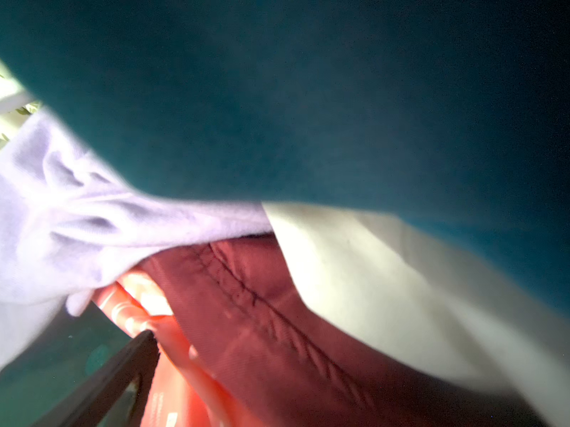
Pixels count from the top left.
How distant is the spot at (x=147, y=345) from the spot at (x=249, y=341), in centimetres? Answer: Close to 3.7 centimetres.
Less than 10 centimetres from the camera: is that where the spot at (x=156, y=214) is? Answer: Yes.
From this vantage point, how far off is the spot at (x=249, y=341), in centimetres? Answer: 8.2 centimetres.
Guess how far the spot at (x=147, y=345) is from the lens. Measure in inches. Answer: The camera is 3.3 inches from the spot at (x=147, y=345).
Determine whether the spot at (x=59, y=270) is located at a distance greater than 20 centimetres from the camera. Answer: No.
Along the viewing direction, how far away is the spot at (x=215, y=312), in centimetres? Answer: Somewhere near 8.5 centimetres.
